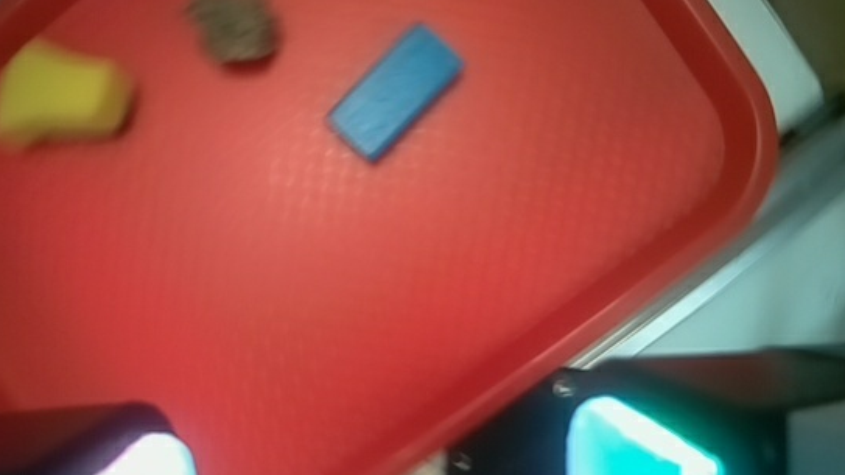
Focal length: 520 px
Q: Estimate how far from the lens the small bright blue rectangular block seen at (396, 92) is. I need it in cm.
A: About 23.1 centimeters.
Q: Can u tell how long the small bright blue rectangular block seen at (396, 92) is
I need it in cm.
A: About 6.3 centimeters.
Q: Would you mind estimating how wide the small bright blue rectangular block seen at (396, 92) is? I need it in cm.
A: About 3.0 centimeters.
